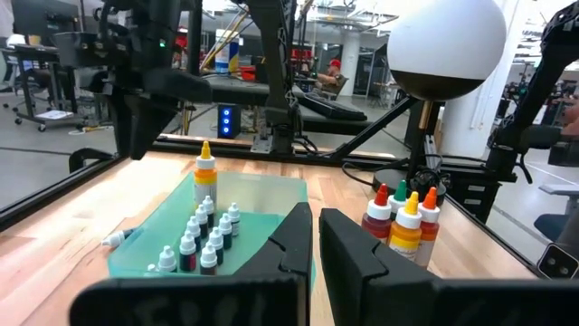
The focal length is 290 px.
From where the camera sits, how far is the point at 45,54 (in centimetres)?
317.2

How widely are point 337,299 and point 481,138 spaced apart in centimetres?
414.5

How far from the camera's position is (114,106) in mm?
338

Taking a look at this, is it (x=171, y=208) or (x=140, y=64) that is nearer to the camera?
(x=140, y=64)

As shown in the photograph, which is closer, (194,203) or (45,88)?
(194,203)

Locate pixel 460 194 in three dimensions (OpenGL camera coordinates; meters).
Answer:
(0.679, -0.113, -1.171)

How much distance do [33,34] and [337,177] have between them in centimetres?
388.7

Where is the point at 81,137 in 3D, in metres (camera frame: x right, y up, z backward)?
(-2.106, 0.289, -2.906)

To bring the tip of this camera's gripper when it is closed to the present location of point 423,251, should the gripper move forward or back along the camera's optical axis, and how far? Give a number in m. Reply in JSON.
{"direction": "forward", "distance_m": 0.269}

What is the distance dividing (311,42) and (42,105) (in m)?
3.721

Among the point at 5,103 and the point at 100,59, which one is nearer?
the point at 100,59

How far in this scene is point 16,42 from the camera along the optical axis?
3035 mm

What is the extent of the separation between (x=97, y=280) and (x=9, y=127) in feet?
12.312

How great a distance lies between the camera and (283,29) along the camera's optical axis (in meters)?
0.643

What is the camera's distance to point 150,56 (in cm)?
32.8

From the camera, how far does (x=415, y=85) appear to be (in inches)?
26.70

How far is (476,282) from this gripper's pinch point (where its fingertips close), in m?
0.075

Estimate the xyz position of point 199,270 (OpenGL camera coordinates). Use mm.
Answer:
(-123, -138, -387)

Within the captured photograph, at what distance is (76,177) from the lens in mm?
613

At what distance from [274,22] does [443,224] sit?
570 mm

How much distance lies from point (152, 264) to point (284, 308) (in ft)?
1.374

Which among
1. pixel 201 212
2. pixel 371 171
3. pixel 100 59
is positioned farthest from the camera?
pixel 371 171

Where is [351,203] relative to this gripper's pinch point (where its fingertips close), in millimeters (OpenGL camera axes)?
(134, -71, -604)

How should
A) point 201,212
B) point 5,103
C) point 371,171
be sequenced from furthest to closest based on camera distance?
point 5,103
point 371,171
point 201,212

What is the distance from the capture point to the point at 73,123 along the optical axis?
128.10 inches

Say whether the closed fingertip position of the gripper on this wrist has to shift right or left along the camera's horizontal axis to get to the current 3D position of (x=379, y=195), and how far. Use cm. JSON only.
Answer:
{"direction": "right", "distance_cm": 9.9}

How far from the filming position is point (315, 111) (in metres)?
1.959
